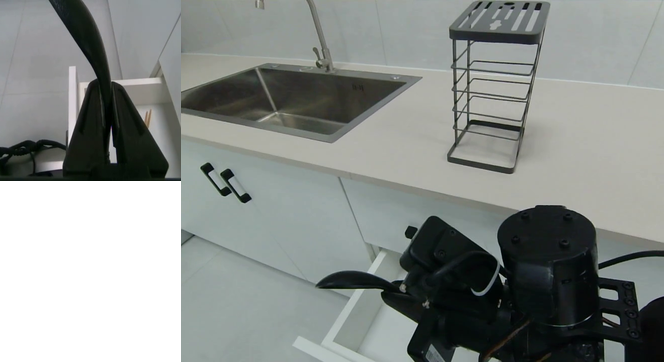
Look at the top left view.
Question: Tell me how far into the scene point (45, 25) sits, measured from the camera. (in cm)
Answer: Approximately 134.4 cm

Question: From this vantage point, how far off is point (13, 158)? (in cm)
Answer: Approximately 63.8 cm

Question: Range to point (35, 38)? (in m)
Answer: Approximately 1.285 m

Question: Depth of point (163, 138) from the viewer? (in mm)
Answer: Approximately 492 mm

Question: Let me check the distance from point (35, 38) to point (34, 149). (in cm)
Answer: Approximately 92.0 cm

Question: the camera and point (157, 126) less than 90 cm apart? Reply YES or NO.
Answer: YES

